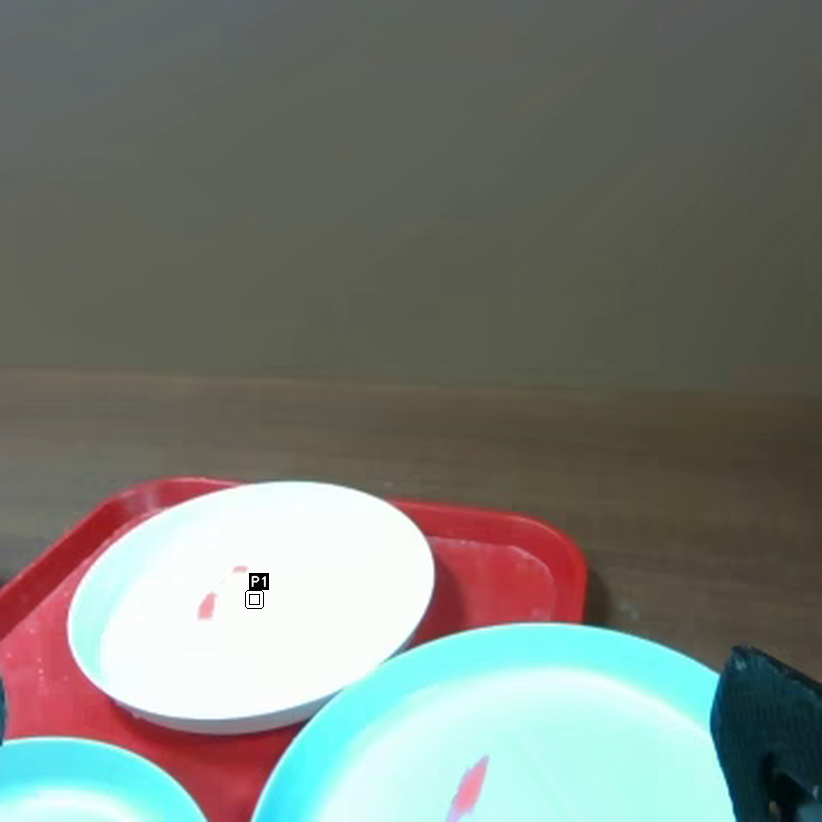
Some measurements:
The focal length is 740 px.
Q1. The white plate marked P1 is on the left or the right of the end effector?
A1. left

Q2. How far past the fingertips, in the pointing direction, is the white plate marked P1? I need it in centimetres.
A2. 24.3

